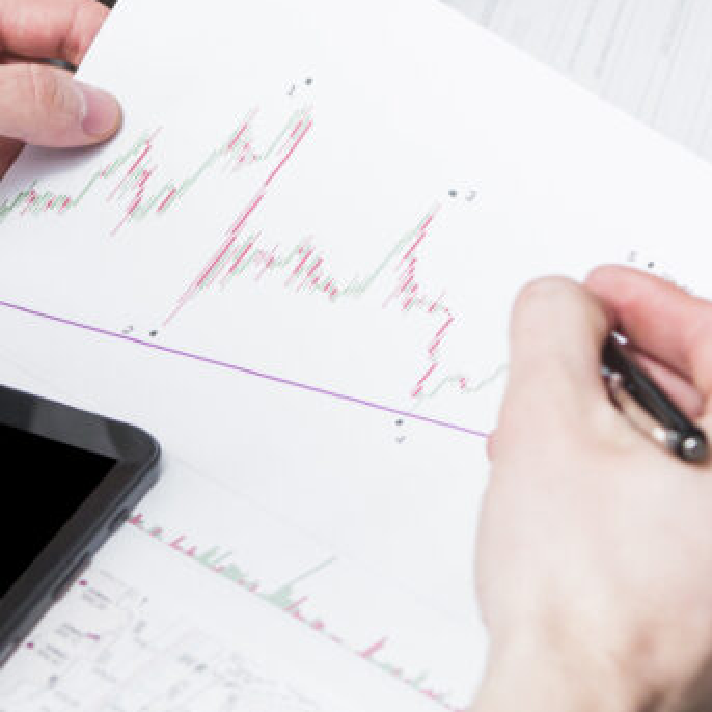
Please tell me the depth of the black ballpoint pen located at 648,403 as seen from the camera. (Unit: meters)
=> Roughly 0.620 m
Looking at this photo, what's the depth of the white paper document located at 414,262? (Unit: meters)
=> Roughly 0.719 m
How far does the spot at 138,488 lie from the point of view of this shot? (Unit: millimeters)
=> Roughly 688 mm
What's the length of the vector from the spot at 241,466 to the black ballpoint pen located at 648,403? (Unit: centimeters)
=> Roughly 12.8 cm
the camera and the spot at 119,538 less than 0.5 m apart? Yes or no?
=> No
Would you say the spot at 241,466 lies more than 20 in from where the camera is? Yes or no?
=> Yes
